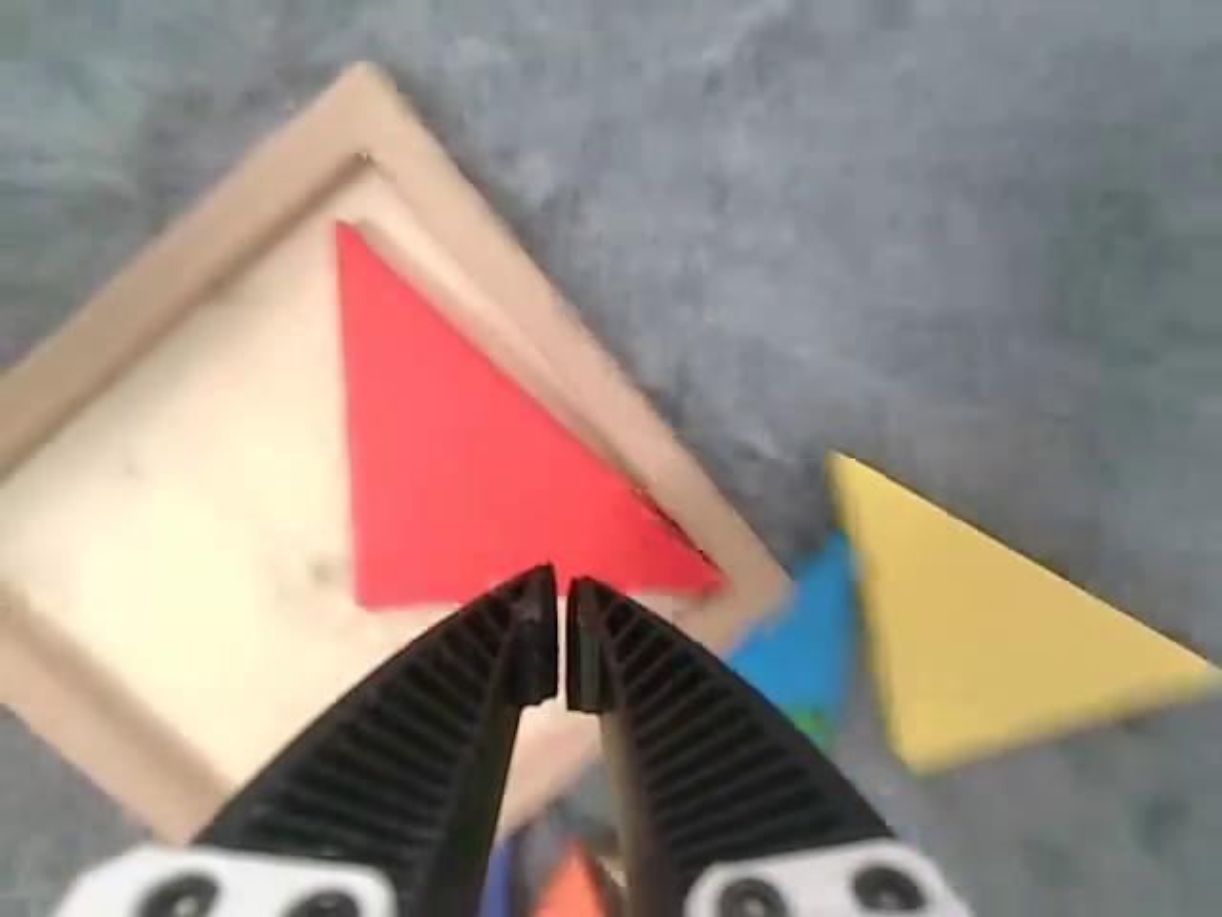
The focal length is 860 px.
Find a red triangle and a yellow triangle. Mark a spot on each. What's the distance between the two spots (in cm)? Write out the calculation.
Red triangle: pixel (472, 486), depth ≈ 15.7 cm
Yellow triangle: pixel (995, 654), depth ≈ 17.4 cm
Difference across the image ≈ 10.8 cm
Depth difference = 17.4 − 15.7 = 1.7 cm
Total distance = √(difference across the image² + depth difference²) = √(10.8² + 1.7²) = 10.9 cm
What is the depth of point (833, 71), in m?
0.158
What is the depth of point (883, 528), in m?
0.167
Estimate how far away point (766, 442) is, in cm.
16.9
